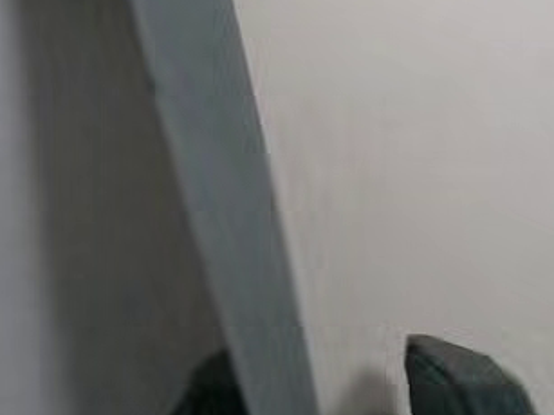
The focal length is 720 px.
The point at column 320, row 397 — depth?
About 9.6 centimetres
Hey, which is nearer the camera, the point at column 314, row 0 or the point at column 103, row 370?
The point at column 103, row 370
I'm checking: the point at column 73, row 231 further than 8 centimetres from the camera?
Yes
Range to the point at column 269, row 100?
About 12.2 centimetres
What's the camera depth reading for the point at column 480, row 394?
About 8.5 centimetres
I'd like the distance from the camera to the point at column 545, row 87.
About 12.7 centimetres
